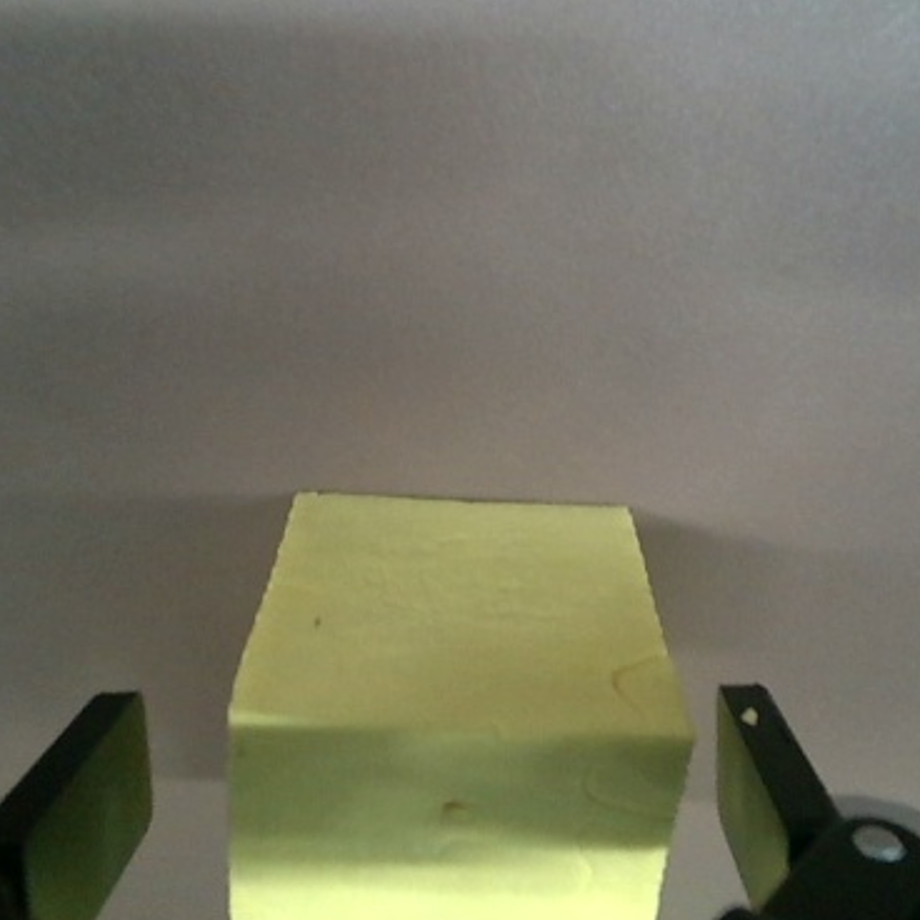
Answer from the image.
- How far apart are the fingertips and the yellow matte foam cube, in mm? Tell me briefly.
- About 37mm straight-line.
